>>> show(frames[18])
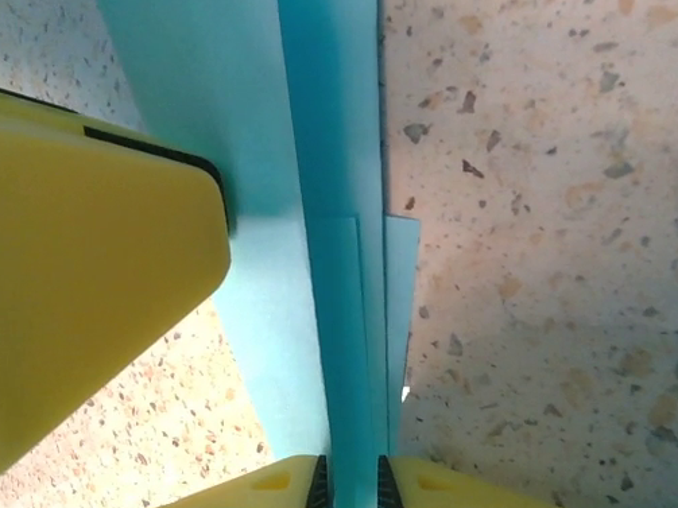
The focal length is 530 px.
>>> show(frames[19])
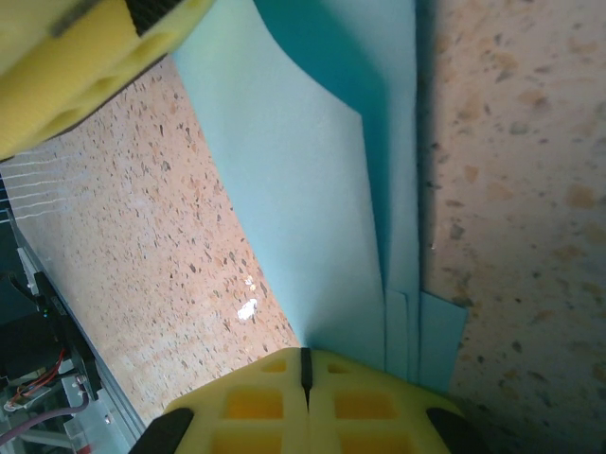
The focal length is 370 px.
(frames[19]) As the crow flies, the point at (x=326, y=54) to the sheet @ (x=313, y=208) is 28 mm.
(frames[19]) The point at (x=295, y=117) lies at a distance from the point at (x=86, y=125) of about 152 mm.
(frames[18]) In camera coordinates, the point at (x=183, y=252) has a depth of 65 mm.
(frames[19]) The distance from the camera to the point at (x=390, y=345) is 72 mm.
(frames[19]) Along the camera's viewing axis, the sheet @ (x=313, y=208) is 73 mm out.
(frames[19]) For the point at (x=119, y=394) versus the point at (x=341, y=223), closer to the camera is the point at (x=341, y=223).
